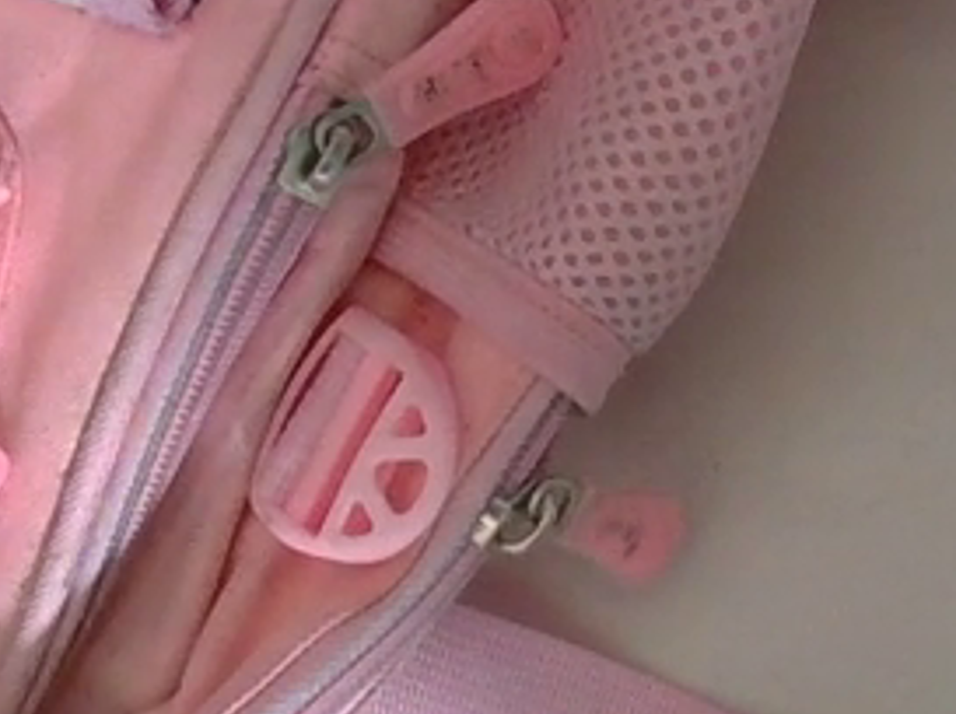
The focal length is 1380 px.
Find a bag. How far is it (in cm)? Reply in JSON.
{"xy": [148, 89], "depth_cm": 19.0}
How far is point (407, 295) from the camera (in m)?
0.195
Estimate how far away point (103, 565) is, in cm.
20.0
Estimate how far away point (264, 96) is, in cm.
18.5
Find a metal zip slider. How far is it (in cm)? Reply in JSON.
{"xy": [499, 43], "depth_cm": 18.6}
